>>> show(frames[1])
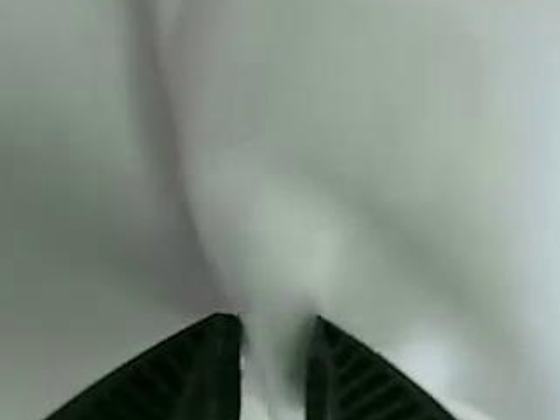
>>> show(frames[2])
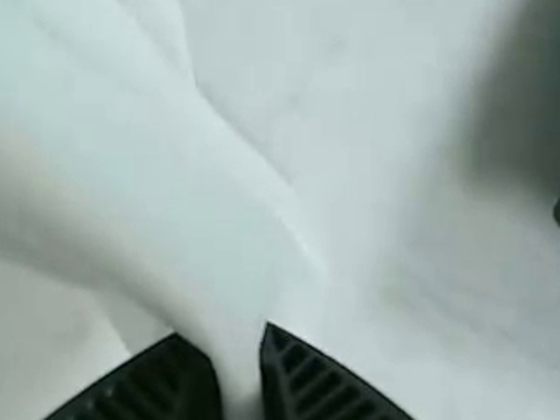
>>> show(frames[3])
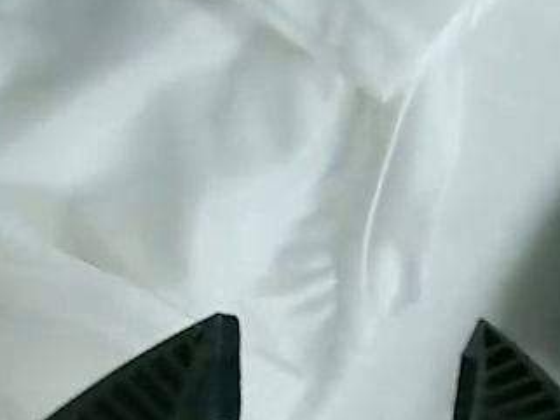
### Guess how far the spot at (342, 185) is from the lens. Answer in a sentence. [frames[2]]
The camera is separated from the spot at (342, 185) by 7.2 in.

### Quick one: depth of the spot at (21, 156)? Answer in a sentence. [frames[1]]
The distance from the camera to the spot at (21, 156) is 4.7 in.

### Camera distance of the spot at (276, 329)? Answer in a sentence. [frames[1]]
Measured from the camera, the spot at (276, 329) is 5.0 in away.

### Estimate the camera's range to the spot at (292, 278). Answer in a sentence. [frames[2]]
Measured from the camera, the spot at (292, 278) is 7.0 in away.

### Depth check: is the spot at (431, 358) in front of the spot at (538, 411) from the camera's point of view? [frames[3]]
no

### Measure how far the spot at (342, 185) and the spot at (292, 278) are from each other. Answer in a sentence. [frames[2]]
Measured in 3D, the distance from the spot at (342, 185) to the spot at (292, 278) is 1.0 in.

